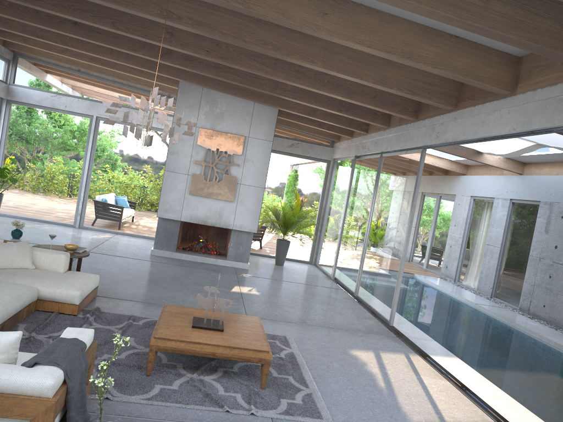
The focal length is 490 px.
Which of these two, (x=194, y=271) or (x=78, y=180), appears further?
(x=78, y=180)

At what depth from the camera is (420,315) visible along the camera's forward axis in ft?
29.2

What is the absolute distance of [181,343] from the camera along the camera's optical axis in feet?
13.5

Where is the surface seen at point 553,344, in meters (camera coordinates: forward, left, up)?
(8.32, -4.65, -2.27)

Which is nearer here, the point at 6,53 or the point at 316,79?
the point at 316,79

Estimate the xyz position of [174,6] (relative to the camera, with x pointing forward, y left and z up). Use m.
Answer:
(5.58, 1.22, 2.34)

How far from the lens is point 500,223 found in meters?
12.1

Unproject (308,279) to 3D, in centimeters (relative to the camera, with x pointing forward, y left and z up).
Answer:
(1012, -56, -143)

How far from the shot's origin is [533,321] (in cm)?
990

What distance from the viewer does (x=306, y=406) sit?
4.08m

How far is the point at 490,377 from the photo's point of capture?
5.98 metres

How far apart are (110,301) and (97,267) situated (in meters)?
1.89

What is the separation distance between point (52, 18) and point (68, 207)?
5154mm

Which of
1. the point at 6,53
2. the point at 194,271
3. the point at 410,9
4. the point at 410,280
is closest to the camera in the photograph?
the point at 410,9

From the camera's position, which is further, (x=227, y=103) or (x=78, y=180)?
(x=78, y=180)

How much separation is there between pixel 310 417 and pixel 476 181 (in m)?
11.2

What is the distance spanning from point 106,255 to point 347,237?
4.84 metres

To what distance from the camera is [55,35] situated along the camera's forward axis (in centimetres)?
870

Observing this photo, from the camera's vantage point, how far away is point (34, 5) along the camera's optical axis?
6457 millimetres

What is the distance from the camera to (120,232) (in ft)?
38.5

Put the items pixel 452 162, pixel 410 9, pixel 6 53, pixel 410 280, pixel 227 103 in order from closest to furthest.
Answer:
1. pixel 410 9
2. pixel 227 103
3. pixel 6 53
4. pixel 410 280
5. pixel 452 162

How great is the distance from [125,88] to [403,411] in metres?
9.85

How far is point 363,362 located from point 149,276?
390 cm
